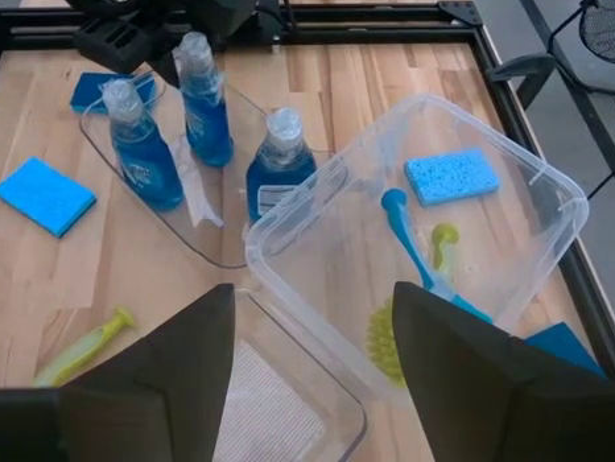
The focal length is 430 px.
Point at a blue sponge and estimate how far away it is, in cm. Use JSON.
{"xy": [48, 197], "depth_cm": 50.4}
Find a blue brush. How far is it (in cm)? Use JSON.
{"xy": [393, 199], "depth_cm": 50.3}
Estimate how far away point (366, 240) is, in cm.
50.1
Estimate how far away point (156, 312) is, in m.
0.45
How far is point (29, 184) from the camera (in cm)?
51.3
